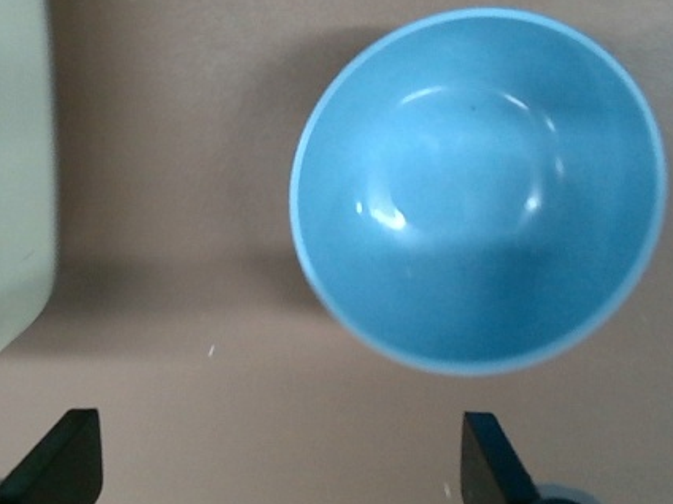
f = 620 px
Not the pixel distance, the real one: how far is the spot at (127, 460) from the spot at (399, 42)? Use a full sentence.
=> The distance from the spot at (127, 460) to the spot at (399, 42) is 23.9 cm.
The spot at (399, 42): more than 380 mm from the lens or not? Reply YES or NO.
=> NO
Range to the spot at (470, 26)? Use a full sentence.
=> The estimated depth of the spot at (470, 26) from the camera is 21.5 cm.
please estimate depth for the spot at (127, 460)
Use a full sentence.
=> The spot at (127, 460) lies at roughly 31.1 cm from the camera.
